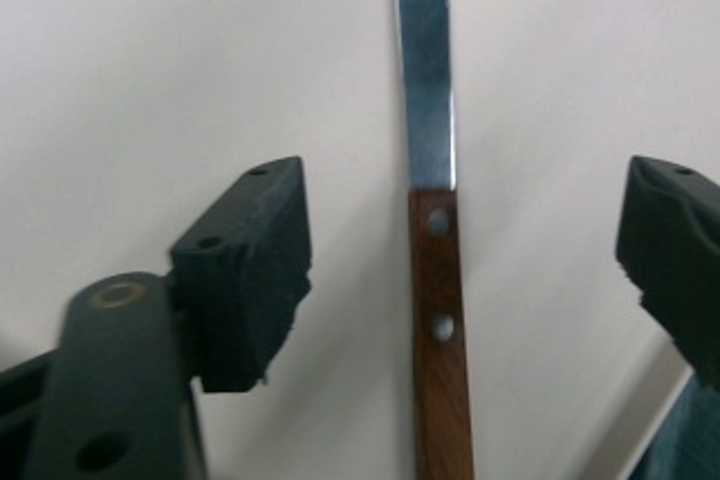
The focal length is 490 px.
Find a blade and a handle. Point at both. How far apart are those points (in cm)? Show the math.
Blade: at (420, 99), depth ≈ 14.0 cm
Handle: at (440, 386), depth ≈ 13.2 cm
Gap in the image plane ≈ 8.0 cm
Depth gap = 14.0 − 13.2 = 0.8 cm
Distance = √(gap in the image plane² + depth gap²) = √(8.0² + 0.8²) = 8.0 cm
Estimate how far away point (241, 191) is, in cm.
8.7
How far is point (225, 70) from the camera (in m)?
0.128
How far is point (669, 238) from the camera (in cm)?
8.8
